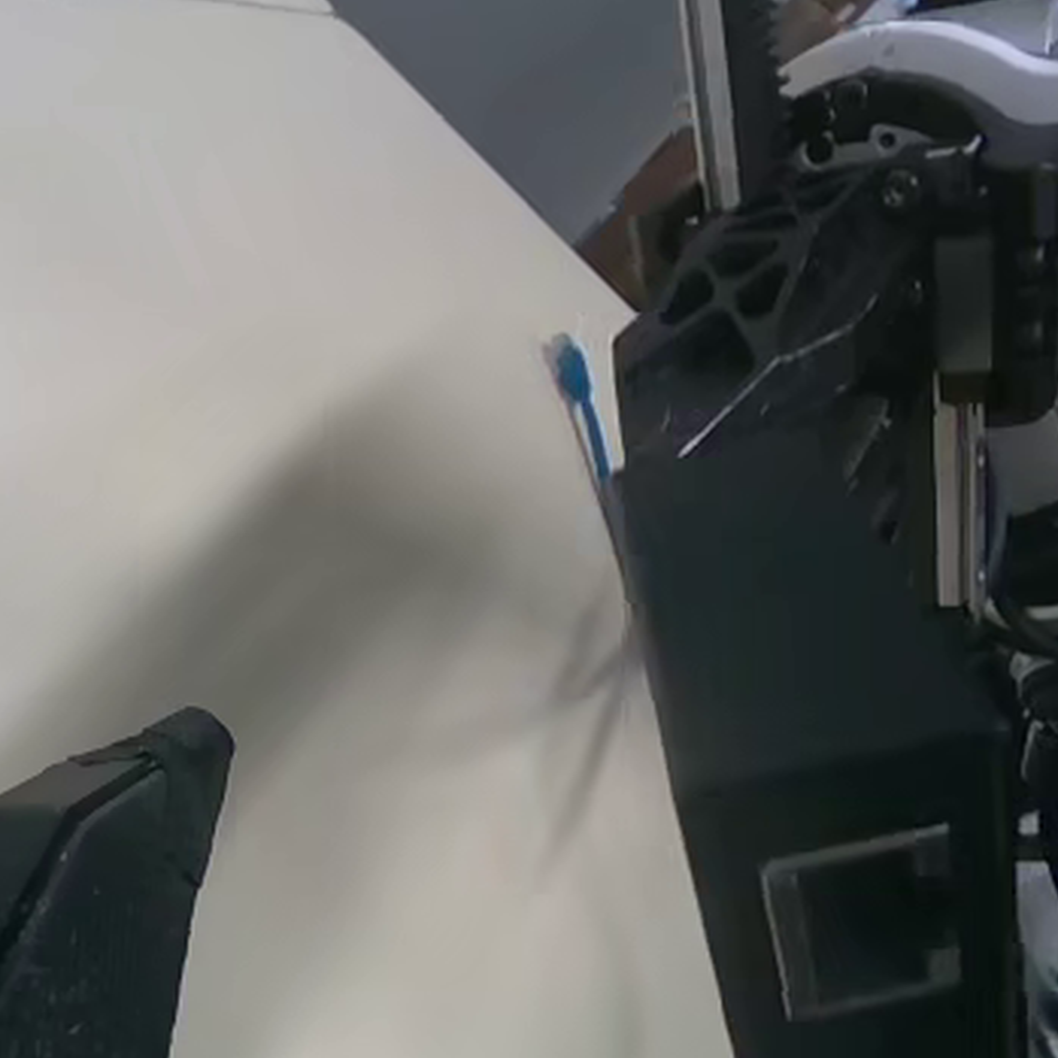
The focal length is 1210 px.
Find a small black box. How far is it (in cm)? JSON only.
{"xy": [835, 741], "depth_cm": 7.2}
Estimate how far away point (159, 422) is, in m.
0.29
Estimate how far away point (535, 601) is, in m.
0.37
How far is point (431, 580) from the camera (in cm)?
33.5
